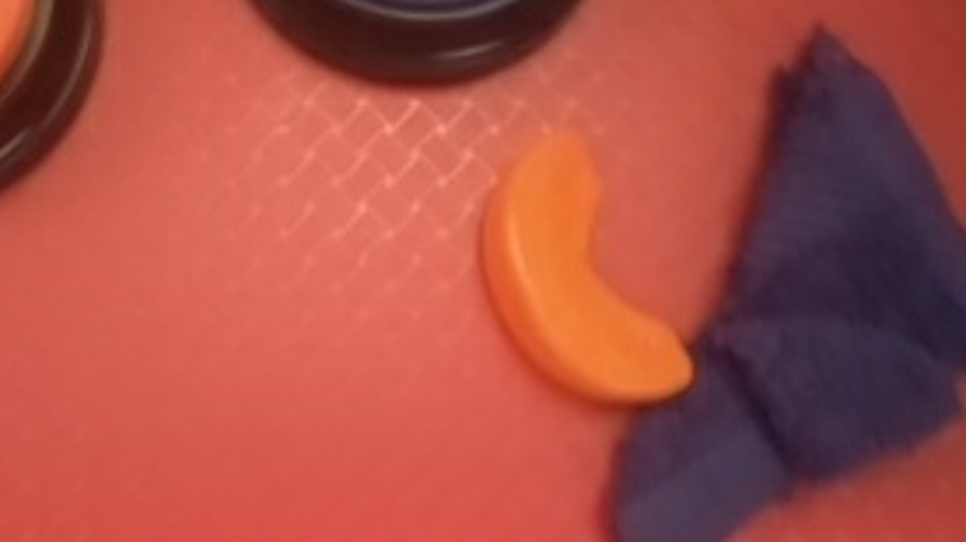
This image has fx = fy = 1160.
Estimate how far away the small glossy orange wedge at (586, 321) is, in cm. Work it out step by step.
Actual size ~ 5.5 cm
Endpoints: (512, 169), (629, 408)
Size in the image = sqrt((629 - 512)**2 + (408 - 169)**2) = 266 px
Depth = focal length * actual size / size in the image = 1160 * 5.5 / 266 = 24.0 cm
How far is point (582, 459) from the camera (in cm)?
25.1
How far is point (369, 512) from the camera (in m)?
0.251
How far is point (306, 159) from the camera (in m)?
0.255
